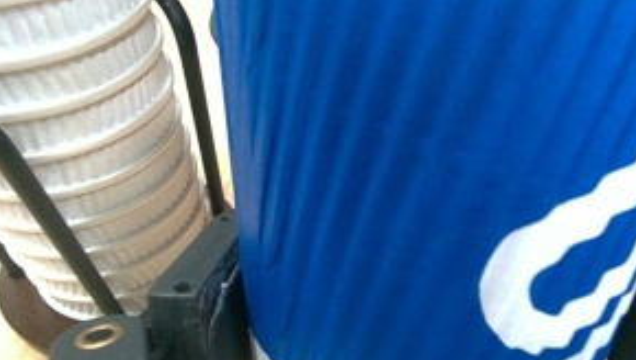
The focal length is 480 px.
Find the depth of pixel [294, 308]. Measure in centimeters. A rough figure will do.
6 centimeters.
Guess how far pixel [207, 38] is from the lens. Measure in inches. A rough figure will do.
16 inches.
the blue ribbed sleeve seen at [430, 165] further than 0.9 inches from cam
Yes.
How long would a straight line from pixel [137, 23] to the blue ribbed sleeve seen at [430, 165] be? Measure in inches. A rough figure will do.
5 inches.
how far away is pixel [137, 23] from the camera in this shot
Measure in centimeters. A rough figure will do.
15 centimeters.
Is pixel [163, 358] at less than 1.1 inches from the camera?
No.
